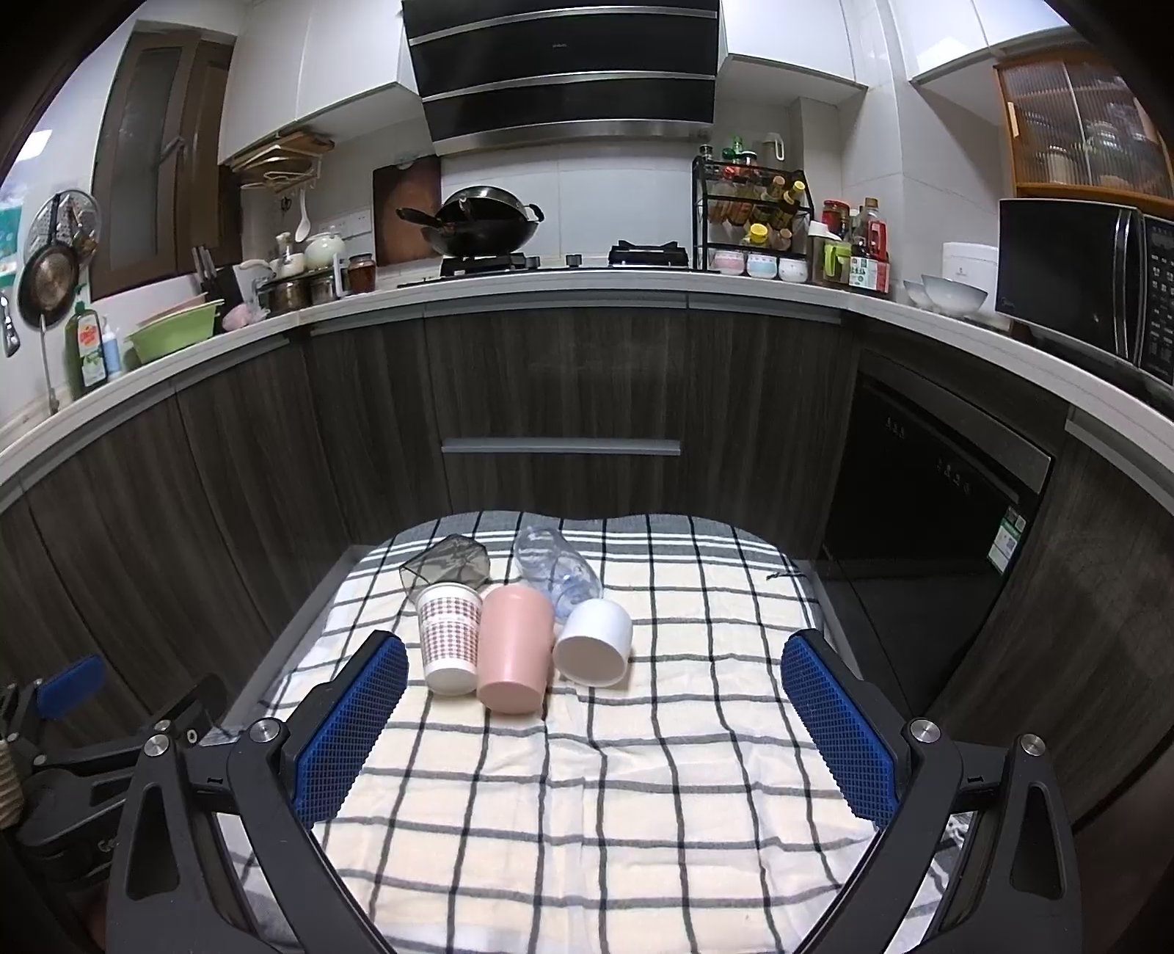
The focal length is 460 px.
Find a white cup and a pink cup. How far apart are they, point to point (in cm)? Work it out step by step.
White cup: at (593, 647), depth ≈ 38.1 cm
Pink cup: at (515, 614), depth ≈ 40.3 cm
Offset across the image ≈ 7.5 cm
Depth offset = 40.3 − 38.1 = 2.2 cm
Total distance = √(offset across the image² + depth offset²) = √(7.5² + 2.2²) = 7.8 cm
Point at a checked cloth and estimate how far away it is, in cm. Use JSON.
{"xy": [670, 809], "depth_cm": 29.1}
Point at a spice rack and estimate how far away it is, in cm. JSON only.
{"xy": [719, 213], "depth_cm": 113.3}
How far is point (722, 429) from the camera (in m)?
1.016
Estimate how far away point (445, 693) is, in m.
0.384
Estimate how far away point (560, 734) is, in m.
0.358
